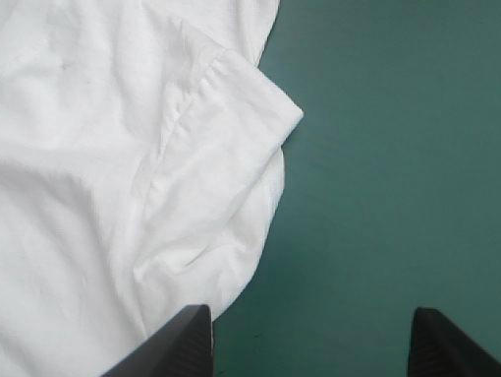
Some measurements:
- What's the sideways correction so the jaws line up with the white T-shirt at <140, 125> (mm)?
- Left 103 millimetres.
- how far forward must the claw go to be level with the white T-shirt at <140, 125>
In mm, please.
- Approximately 194 millimetres.
